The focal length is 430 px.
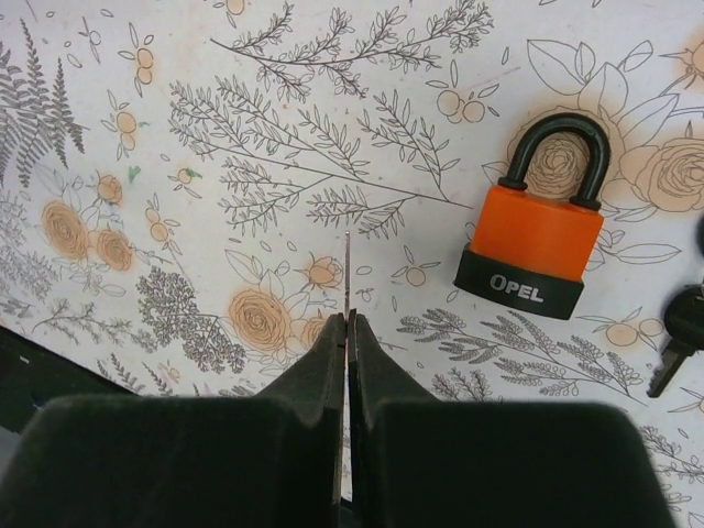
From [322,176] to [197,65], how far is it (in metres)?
0.079

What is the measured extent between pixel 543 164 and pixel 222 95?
0.146 meters

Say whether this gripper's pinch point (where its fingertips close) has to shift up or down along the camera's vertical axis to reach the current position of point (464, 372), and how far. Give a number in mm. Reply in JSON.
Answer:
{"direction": "down", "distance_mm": 32}

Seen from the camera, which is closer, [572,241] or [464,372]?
[572,241]

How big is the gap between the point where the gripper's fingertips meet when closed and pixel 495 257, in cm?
6.2

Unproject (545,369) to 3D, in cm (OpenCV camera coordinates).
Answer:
(8.8, 4.6, 19.7)

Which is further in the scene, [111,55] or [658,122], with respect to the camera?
[111,55]

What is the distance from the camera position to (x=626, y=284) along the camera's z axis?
17.1cm

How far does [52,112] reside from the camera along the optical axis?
244 mm

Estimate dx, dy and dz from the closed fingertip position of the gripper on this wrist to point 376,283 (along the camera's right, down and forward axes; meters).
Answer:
(0.013, -0.012, 0.062)

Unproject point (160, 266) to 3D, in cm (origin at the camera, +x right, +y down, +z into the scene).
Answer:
(-11.6, -0.1, 25.9)

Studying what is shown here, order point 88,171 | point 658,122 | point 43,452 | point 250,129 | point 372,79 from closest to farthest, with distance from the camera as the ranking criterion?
1. point 43,452
2. point 658,122
3. point 372,79
4. point 250,129
5. point 88,171

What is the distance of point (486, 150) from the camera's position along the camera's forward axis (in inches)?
6.73

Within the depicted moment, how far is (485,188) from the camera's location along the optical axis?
0.177 m

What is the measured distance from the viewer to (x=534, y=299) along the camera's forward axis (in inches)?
6.38

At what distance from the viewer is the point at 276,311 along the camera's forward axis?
240mm

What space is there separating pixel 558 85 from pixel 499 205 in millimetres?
47

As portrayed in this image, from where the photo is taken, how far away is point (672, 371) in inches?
6.92

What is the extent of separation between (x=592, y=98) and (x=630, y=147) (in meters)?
0.023

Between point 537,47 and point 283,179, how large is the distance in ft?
0.391

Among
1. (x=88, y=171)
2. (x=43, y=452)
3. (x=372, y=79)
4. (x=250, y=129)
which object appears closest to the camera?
(x=43, y=452)

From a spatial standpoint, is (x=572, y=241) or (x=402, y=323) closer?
(x=572, y=241)

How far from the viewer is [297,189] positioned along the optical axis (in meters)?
0.207

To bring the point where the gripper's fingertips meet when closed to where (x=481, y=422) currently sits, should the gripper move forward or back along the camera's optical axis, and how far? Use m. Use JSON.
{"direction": "back", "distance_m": 0.115}

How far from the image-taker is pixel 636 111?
0.489ft

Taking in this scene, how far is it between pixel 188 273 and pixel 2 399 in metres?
0.298

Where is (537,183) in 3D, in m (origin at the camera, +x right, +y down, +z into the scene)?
(0.073, -0.034, 0.169)
